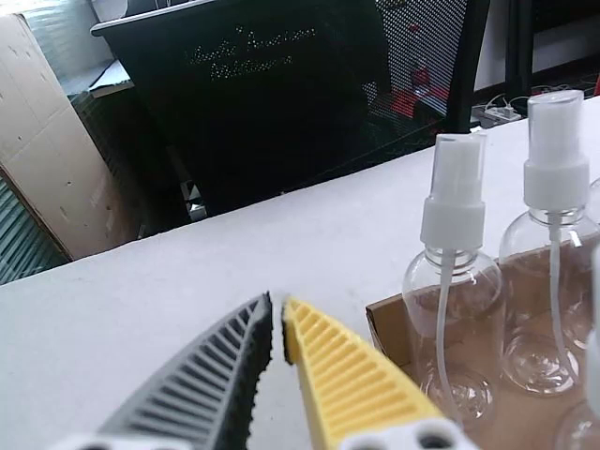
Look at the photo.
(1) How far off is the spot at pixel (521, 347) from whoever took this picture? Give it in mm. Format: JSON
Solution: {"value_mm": 243}
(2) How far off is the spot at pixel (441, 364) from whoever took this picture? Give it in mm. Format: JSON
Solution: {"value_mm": 195}
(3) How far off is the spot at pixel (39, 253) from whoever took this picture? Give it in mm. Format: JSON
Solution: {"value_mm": 1007}
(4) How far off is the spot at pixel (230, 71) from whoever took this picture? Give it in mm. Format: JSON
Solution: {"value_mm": 557}
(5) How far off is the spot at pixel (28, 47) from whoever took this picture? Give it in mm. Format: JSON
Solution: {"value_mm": 1188}
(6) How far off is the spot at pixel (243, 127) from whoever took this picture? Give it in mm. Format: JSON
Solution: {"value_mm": 622}
